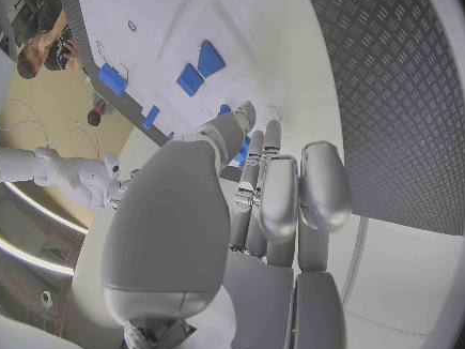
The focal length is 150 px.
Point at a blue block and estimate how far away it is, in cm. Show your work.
Position in the image: (190, 80)
Edge pixels: (183, 73), (198, 88)
Apparent span = sqrt((198 - 183)^2 + (88 - 73)^2) = 21 px
Actual span ≈ 2.0 cm
Depth = focal length * actual span / apparent span = 150 * 2.0 / 21 = 14.3 cm
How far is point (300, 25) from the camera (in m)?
0.07
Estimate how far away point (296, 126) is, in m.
0.14
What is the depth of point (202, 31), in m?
0.10
